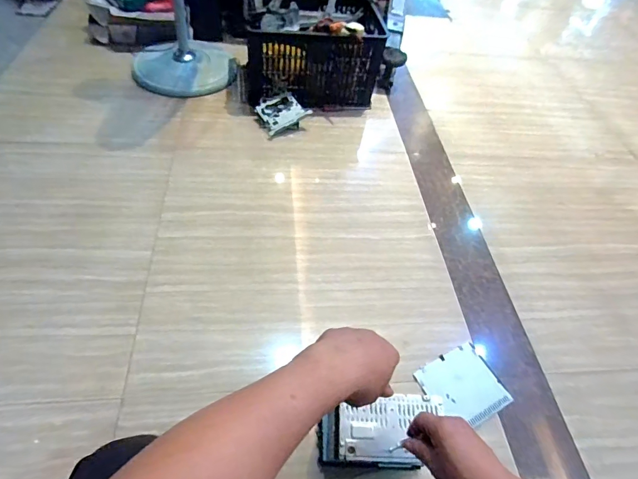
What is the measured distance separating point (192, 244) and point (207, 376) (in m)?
0.379

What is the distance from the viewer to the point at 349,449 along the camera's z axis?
24.12 inches

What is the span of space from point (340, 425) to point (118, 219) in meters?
0.860

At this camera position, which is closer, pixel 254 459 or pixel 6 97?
pixel 254 459

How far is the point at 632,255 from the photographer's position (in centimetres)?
132.0

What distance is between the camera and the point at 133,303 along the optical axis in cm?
93.3

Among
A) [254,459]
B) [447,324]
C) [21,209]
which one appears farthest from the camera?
[21,209]

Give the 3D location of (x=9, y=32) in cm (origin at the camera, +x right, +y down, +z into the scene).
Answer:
(-144.0, -96.4, 177.9)

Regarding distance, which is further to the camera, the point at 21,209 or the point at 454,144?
the point at 454,144

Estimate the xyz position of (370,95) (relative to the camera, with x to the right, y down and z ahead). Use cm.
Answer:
(20.7, -58.0, 154.9)

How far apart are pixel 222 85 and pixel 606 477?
5.548 ft

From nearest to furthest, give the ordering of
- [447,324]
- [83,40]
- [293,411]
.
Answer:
[293,411] → [447,324] → [83,40]

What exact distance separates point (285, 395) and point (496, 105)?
181.2 cm

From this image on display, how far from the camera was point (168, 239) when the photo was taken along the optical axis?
105.2 centimetres

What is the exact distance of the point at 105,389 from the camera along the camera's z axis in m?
0.802

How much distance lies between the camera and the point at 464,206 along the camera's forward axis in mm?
1268

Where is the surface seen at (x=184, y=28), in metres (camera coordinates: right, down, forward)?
(-0.536, -0.842, 1.529)

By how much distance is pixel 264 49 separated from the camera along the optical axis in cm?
136.3

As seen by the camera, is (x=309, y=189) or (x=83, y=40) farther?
(x=83, y=40)

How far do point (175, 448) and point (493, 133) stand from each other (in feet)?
5.423

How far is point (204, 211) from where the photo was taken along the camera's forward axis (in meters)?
1.162

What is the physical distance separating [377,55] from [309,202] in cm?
63.9

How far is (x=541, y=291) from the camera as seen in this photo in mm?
1102
